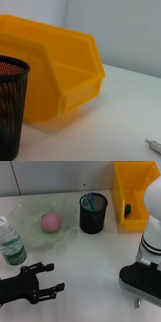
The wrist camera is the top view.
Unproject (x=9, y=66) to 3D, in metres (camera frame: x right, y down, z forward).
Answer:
(-0.084, -0.017, 0.397)

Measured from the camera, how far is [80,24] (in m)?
0.911

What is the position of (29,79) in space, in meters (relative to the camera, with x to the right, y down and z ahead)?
(-0.067, -0.001, 0.445)

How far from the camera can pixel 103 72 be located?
54.4cm

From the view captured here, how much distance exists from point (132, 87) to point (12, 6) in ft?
0.993

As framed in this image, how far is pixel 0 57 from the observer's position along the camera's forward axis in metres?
0.398

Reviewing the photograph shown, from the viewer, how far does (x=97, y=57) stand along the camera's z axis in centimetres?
54.3

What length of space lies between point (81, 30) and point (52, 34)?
35.7cm

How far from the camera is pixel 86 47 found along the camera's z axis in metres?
0.539

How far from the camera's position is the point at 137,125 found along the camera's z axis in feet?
1.704

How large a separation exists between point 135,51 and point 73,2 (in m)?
0.218

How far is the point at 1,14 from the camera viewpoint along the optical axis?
60.2 cm

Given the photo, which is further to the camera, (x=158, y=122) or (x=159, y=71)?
(x=159, y=71)

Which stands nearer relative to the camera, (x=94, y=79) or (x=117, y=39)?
(x=94, y=79)

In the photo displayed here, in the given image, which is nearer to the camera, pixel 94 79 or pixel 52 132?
pixel 52 132

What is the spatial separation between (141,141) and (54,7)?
1.628 feet

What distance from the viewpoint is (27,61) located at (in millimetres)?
442

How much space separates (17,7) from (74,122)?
1.037 feet

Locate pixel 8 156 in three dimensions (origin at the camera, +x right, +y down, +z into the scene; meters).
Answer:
(-0.077, 0.082, 0.366)

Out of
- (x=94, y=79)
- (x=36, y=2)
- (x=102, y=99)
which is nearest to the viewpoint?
(x=94, y=79)

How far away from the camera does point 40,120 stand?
0.455m

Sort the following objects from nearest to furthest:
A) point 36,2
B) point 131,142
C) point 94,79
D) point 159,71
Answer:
point 131,142 → point 94,79 → point 36,2 → point 159,71

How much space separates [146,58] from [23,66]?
533 mm
